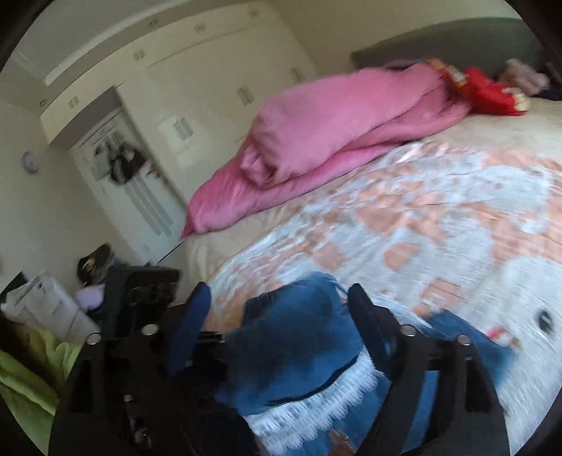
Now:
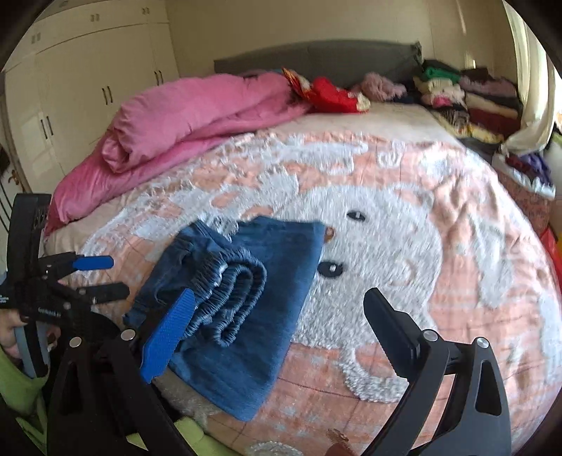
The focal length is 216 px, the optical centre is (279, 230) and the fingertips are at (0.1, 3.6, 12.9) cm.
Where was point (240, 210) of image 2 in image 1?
[421, 282]
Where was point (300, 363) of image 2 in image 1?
out of view
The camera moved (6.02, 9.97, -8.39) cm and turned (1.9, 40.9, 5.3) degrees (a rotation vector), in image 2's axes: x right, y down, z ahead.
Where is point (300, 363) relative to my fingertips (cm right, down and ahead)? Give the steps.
Same point in image 1: out of view, so can't triangulate
Estimated depth ≈ 17.2 cm
Right of the camera ≈ 2.0 cm
Down from the camera ≈ 12.3 cm
From the fingertips = (right, down, depth) - fingertips = (2.0, 12.3, 17.2) - (0.1, 3.6, 12.9) = (1.9, 8.7, 4.3) cm
Would the fingertips close on that exact spot? no
